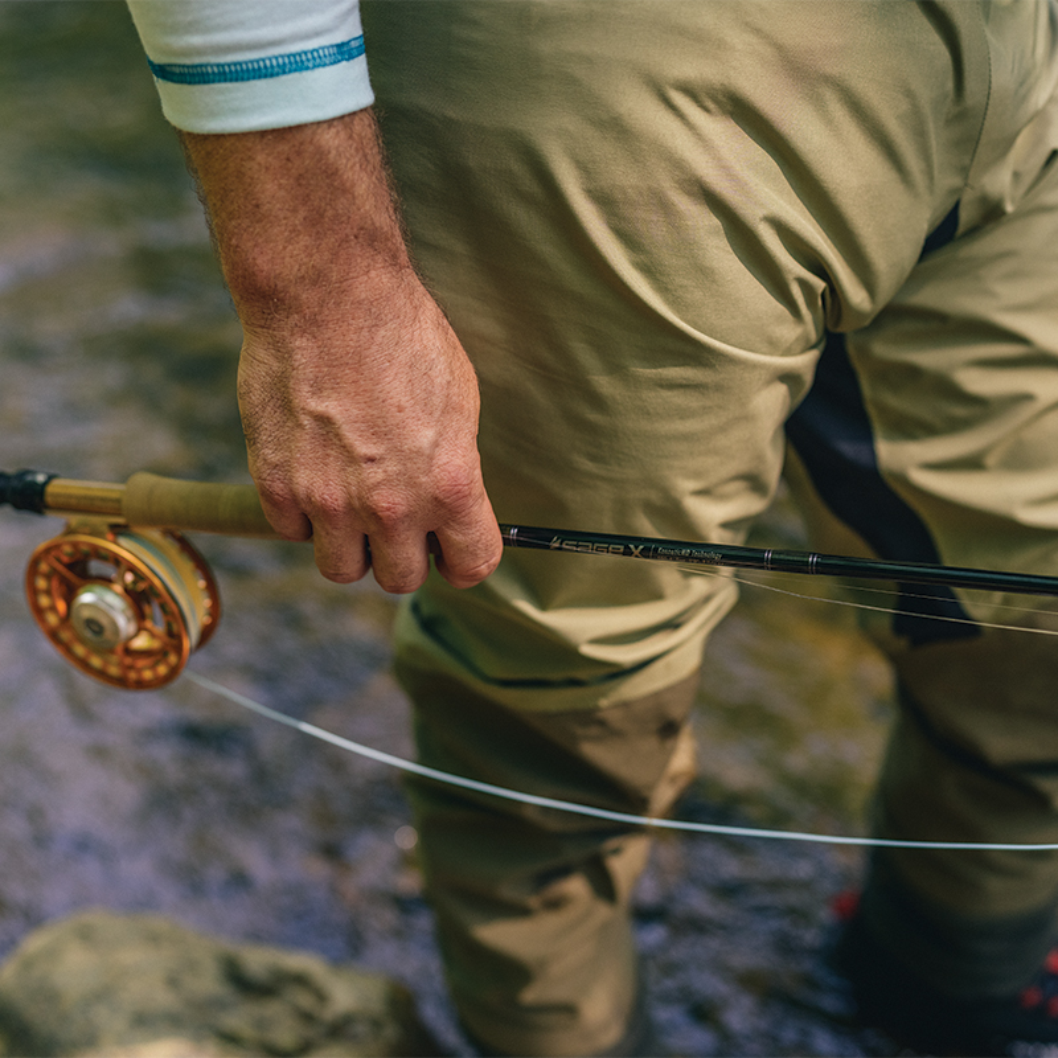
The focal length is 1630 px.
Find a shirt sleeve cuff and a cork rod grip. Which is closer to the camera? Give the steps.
Shirt sleeve cuff: at (266, 99), depth ≈ 59.9 cm
Cork rod grip: at (193, 507), depth ≈ 72.7 cm
Comparison: 59.9 < 72.7
Closer: shirt sleeve cuff
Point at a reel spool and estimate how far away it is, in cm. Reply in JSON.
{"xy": [123, 602], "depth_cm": 75.6}
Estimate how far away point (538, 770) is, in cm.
83.4
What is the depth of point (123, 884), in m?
1.053
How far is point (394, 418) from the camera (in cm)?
63.7
